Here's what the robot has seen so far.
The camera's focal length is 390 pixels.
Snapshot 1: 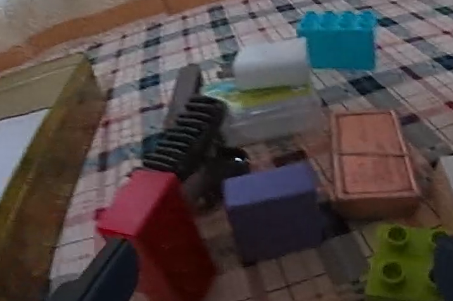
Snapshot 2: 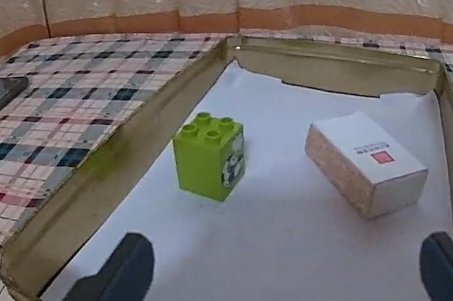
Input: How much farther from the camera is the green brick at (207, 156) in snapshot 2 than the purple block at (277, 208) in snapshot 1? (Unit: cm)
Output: 5.0cm.
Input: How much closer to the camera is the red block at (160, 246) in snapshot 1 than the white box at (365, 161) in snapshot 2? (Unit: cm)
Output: 9.0cm.
